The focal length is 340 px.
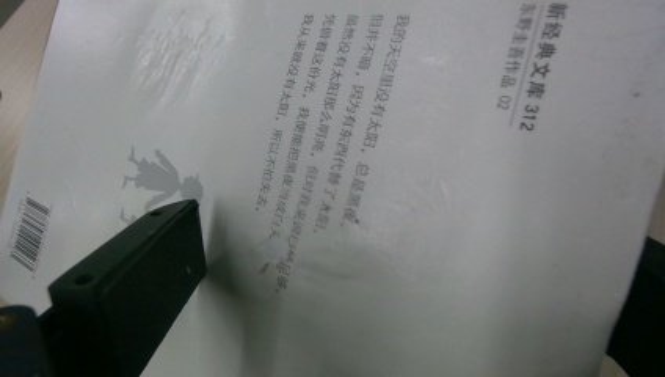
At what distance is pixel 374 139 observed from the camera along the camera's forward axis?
0.236 feet

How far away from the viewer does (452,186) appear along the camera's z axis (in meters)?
0.070

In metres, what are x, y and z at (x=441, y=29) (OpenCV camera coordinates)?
(0.024, -0.036, 0.076)

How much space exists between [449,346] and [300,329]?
33mm

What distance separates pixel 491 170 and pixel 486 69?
0.022 metres

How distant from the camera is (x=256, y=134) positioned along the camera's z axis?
85mm

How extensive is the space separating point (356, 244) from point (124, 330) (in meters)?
0.045

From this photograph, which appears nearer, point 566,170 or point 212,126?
point 566,170

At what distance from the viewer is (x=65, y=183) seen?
0.134 metres

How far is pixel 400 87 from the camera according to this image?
3.07 inches

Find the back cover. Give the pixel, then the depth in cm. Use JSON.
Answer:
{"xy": [432, 118], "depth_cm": 7.4}

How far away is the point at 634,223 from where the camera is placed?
0.053 meters

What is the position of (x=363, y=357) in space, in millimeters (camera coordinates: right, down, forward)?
(7, 38, 76)

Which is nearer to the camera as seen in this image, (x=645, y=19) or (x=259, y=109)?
(x=645, y=19)

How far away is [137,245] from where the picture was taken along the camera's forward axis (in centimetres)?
6.5

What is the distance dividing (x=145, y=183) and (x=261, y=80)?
0.052m

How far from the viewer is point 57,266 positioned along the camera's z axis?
0.133 metres
